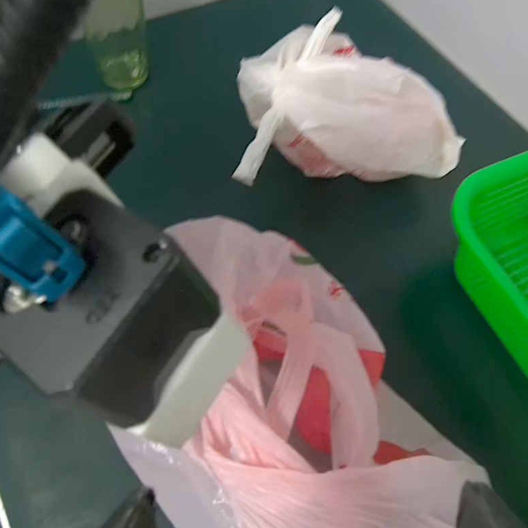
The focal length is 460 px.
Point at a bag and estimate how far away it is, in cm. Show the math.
Position in the image: (345, 110)
Opposite edges: (240, 97), (438, 92)
Size in the image = sqrt((438 - 240)**2 + (97 - 92)**2) = 198 px
Physical size ~ 21.7 cm
Depth = focal length * physical size / size in the image = 460 * 21.7 / 198 = 50.4 cm
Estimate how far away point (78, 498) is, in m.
0.364
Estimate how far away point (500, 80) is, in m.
0.671
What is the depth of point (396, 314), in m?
0.492
